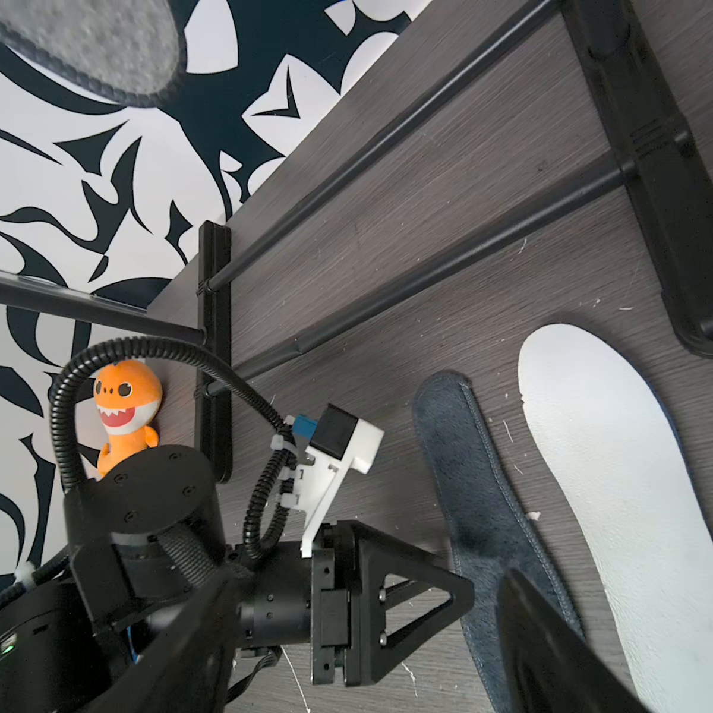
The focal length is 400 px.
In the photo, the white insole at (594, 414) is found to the right of the gripper.
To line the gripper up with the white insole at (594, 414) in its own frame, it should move 5.4 inches to the right and 2.1 inches down.
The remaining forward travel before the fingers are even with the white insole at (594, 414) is 5.9 inches.
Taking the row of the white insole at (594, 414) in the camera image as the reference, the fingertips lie below it.
